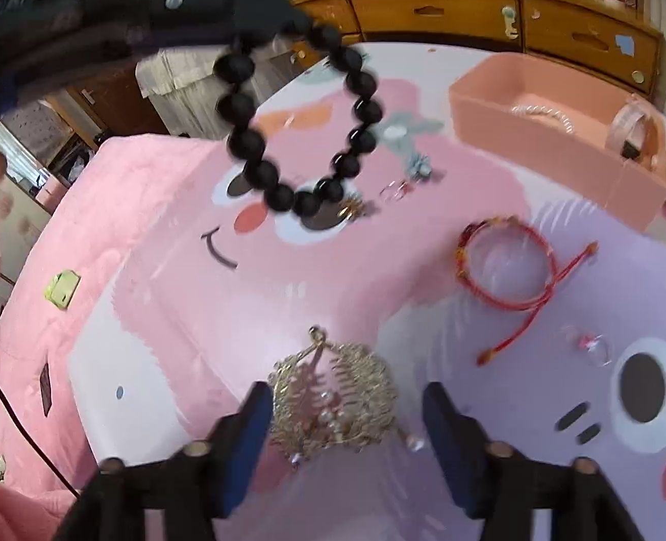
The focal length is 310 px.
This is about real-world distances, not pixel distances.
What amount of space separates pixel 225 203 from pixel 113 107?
11.071 ft

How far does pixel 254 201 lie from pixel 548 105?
11.89 inches

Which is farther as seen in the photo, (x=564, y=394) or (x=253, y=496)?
(x=253, y=496)

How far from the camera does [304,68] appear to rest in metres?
1.051

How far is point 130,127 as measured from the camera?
2536 millimetres

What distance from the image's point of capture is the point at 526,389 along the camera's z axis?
12.6 centimetres

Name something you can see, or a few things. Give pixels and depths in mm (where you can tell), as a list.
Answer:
- red cord bracelet (504,266)
- gold leaf-shaped hair comb (335,404): 157 mm
- pink quilt (90,220): 819 mm
- small ring (594,345)

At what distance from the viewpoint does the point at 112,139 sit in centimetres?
138.4

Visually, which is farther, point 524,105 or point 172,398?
point 524,105

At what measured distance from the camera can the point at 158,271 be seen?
10.94 inches

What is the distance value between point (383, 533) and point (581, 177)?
0.816 ft

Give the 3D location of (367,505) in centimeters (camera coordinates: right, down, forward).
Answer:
(1.6, 11.7, 12.3)

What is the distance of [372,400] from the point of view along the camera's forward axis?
0.152 metres

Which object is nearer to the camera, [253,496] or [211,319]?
[253,496]

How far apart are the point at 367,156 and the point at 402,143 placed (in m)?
0.033

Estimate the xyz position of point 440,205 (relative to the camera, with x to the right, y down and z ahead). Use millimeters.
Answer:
(72, -46, 202)

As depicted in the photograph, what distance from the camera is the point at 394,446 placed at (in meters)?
0.136

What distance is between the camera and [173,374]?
0.680ft
